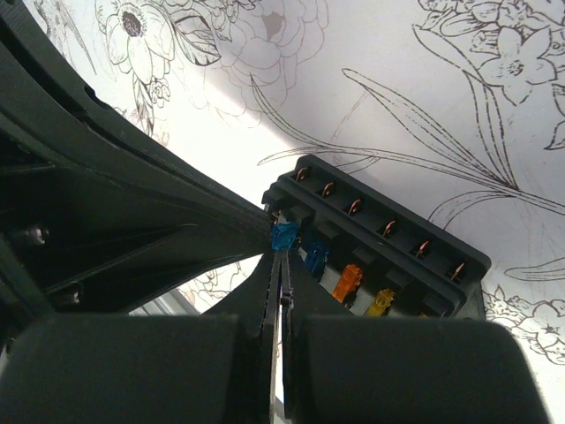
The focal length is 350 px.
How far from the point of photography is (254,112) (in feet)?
0.621

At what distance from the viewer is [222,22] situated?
18.6 cm

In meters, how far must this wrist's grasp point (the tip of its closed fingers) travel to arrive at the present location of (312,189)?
0.035

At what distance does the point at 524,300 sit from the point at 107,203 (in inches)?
5.95

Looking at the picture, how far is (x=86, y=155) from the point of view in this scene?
3.43 inches

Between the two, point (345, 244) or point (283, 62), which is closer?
point (345, 244)

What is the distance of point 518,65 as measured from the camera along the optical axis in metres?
0.112

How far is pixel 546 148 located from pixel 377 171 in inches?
2.39

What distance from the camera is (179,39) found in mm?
211

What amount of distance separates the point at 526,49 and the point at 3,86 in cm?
14.3

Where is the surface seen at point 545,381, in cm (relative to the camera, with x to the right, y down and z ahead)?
(10.1, 6.5, 13.4)

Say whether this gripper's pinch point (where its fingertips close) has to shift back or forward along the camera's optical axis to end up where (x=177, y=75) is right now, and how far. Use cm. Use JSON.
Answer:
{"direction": "forward", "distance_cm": 7.3}

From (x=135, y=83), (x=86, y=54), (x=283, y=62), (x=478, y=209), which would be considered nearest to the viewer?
(x=478, y=209)

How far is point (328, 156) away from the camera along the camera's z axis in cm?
16.7

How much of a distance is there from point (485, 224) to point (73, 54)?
0.348 meters

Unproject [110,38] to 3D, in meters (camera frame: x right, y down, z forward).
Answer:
(-0.132, -0.133, 0.259)

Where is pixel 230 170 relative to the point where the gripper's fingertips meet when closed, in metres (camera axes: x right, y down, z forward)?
(-0.028, -0.045, 0.066)

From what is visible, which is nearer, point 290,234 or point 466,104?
point 466,104

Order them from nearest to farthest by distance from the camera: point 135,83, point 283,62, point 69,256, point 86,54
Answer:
1. point 69,256
2. point 283,62
3. point 135,83
4. point 86,54

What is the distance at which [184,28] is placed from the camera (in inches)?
8.11

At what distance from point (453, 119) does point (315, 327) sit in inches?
4.73

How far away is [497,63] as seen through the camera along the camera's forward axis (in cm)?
11.5

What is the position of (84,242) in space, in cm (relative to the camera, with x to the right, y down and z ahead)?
(-6.4, 0.9, 11.0)

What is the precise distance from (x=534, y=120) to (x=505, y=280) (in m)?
0.060

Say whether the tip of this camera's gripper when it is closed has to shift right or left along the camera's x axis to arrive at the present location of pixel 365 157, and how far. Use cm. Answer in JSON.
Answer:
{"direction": "right", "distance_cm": 4.1}

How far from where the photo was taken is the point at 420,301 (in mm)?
124

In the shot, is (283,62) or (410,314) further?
(283,62)
